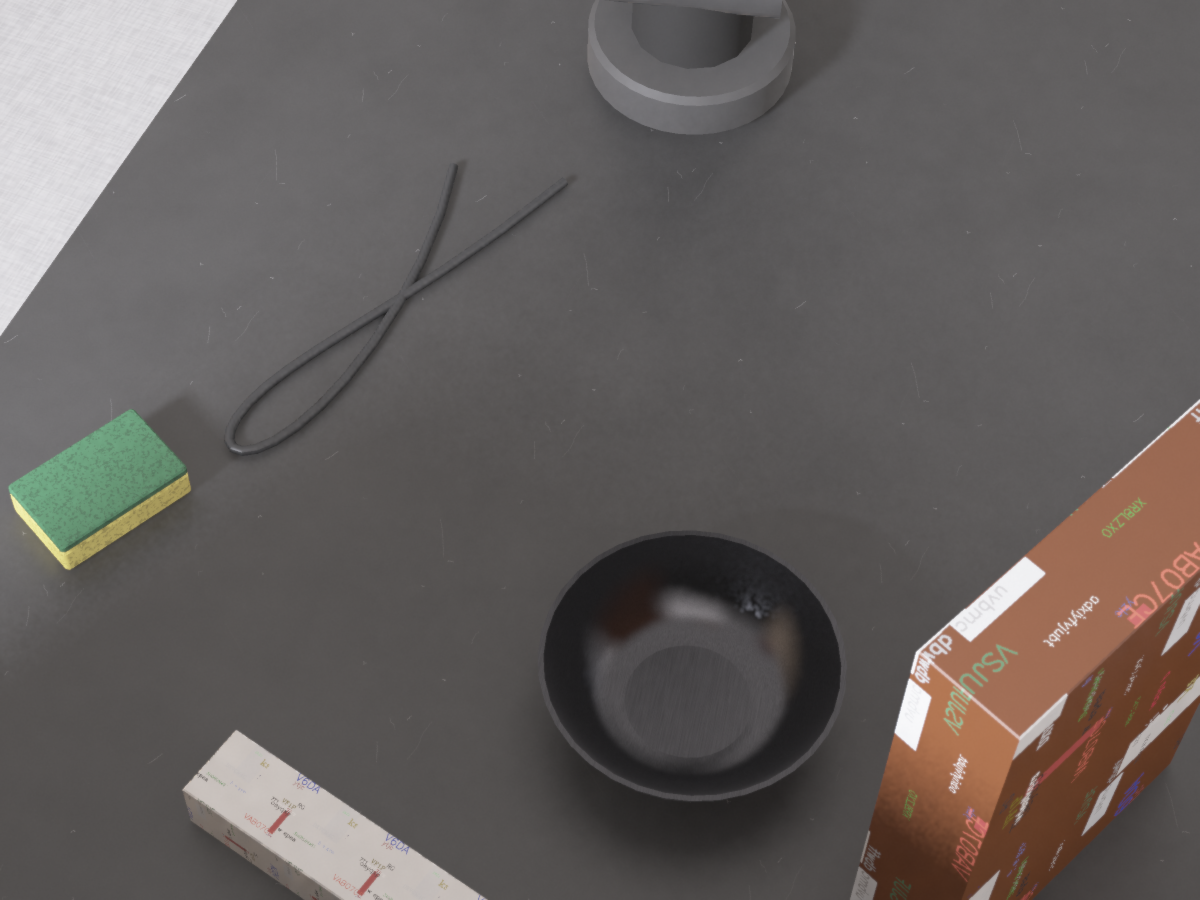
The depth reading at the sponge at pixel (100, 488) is 1.33 m.
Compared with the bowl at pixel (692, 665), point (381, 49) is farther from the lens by 0.26 m.
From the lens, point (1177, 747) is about 1.26 m away.
